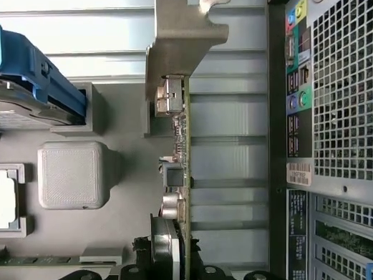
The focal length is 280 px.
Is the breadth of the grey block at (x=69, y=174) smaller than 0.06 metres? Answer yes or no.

yes

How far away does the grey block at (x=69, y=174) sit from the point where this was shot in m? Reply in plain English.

That's 0.117 metres.

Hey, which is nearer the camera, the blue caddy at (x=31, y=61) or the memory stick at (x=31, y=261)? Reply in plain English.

The blue caddy sits closer.

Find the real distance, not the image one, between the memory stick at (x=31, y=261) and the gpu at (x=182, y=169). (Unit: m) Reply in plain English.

I'd say 0.181 metres.

